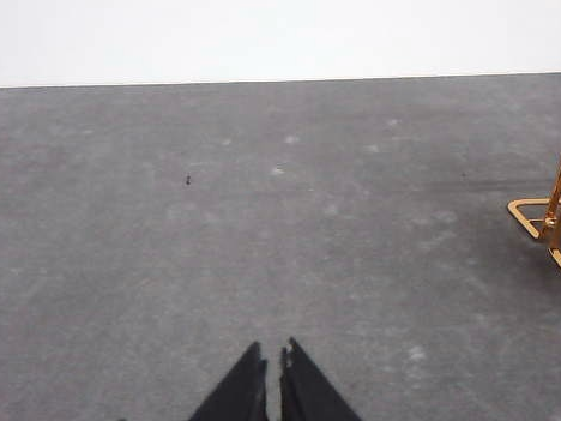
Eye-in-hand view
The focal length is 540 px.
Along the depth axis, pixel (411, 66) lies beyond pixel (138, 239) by 33.4 centimeters.
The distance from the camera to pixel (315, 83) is 71.0 centimeters.
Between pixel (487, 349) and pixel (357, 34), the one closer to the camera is pixel (487, 349).
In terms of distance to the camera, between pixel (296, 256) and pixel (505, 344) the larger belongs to pixel (296, 256).
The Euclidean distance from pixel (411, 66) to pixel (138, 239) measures 47.9 centimeters.
